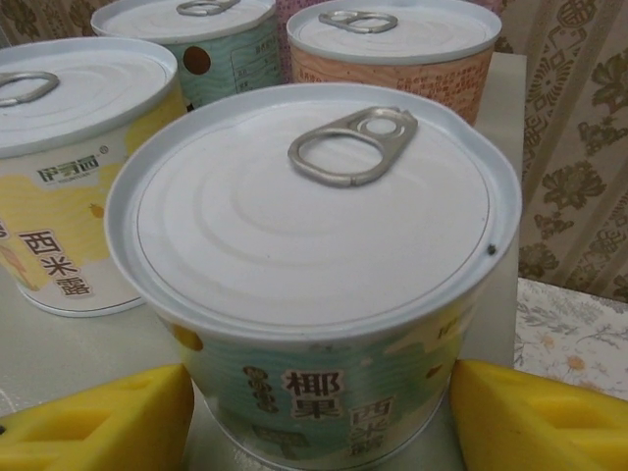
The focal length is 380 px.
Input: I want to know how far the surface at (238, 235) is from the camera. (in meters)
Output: From the lens, the surface at (238, 235) is about 0.065 m away.
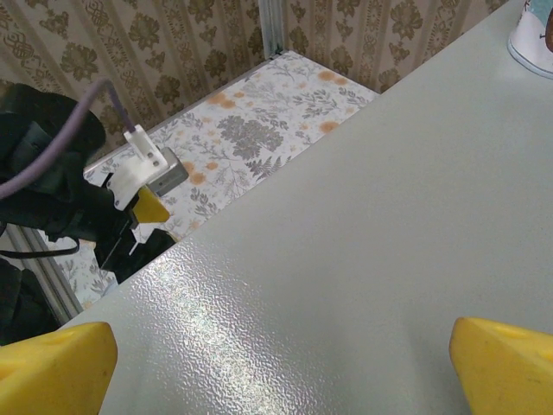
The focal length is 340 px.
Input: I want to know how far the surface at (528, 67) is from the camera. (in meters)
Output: From the lens, the surface at (528, 67) is about 0.206 m away.
